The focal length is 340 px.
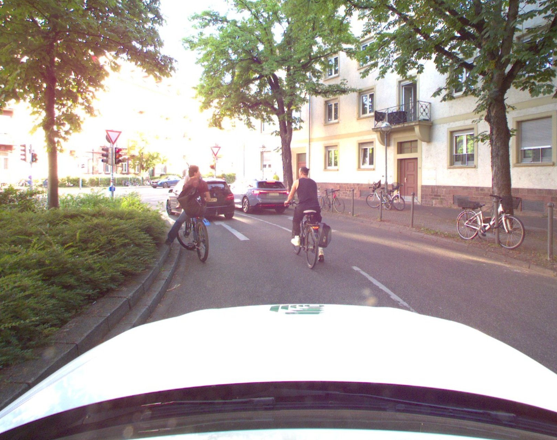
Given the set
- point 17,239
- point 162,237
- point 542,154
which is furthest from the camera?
point 542,154

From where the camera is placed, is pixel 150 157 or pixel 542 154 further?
pixel 150 157

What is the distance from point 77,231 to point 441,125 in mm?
14844

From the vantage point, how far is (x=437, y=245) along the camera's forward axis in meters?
7.71

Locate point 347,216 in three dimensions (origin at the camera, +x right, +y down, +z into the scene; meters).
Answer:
(2.68, -0.17, 12.80)

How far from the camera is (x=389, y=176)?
17843 millimetres

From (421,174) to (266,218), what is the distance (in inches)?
328

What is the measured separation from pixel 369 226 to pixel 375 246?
3.19m

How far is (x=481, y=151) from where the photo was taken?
1296 centimetres

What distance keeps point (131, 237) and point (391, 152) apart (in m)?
15.4

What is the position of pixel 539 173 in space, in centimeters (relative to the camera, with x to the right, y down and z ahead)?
(891, -156, 1093)

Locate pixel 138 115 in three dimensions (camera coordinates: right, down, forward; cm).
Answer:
(-2221, -1649, 5278)

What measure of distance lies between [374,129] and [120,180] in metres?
37.9

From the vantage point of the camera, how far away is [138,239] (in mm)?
5283

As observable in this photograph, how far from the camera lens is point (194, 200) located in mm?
6346

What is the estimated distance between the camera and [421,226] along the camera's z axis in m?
9.71

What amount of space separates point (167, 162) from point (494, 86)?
159 ft

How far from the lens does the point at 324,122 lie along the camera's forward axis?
21969 mm

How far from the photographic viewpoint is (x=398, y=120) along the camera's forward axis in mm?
15998

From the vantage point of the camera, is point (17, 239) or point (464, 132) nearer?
point (17, 239)

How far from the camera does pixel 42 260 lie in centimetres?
366

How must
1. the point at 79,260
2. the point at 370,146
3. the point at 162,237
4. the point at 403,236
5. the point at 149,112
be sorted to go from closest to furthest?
the point at 79,260, the point at 162,237, the point at 403,236, the point at 370,146, the point at 149,112

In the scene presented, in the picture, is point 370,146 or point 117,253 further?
point 370,146
